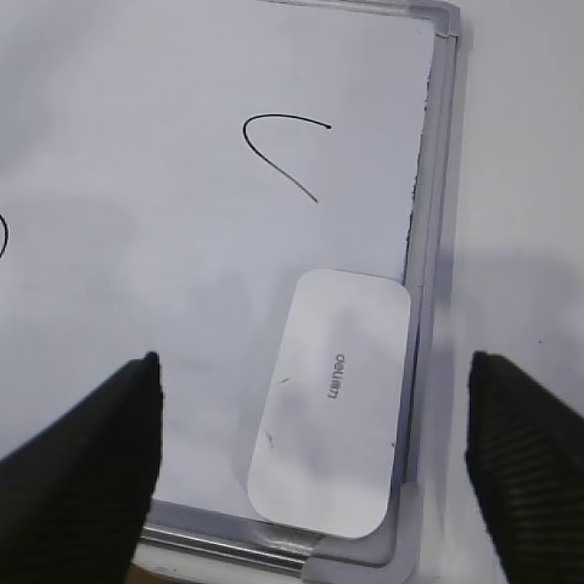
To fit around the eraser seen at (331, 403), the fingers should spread 0.06 m.
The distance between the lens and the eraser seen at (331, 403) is 0.27 m.
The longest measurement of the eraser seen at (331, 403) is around 0.13 m.
